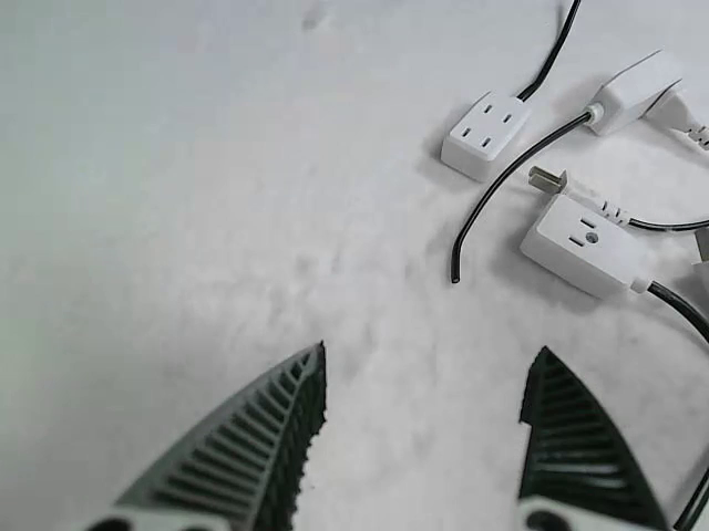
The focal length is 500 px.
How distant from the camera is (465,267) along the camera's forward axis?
0.796ft

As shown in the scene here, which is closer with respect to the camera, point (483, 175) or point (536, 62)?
point (483, 175)

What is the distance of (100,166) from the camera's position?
27.9cm

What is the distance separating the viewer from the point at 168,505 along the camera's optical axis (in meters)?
0.08

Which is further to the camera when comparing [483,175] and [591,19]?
[591,19]

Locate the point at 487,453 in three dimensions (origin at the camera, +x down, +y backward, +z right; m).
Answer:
(0.074, -0.200, 0.053)

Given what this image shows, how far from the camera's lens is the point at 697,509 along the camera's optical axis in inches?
7.37

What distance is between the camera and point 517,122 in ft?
0.87

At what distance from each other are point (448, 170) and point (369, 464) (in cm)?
15.6

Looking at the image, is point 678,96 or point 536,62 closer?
point 678,96

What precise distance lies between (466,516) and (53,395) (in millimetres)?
177

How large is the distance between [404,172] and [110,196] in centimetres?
15.8

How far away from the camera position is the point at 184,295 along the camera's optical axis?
237 mm

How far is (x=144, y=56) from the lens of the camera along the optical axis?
32.4cm

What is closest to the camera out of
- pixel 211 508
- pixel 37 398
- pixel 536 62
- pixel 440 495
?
pixel 211 508

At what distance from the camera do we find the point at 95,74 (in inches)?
12.48

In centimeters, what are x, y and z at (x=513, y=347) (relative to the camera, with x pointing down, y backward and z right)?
(3.6, -22.2, 7.0)

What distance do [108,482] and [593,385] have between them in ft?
0.66

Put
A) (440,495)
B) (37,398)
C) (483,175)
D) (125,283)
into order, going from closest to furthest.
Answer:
(440,495), (37,398), (125,283), (483,175)

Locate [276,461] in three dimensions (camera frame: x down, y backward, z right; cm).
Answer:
(3.5, -9.0, -1.4)

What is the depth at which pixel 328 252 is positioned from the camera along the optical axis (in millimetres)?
248

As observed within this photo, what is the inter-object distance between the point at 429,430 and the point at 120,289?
6.19 inches

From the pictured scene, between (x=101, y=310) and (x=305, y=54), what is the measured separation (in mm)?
199
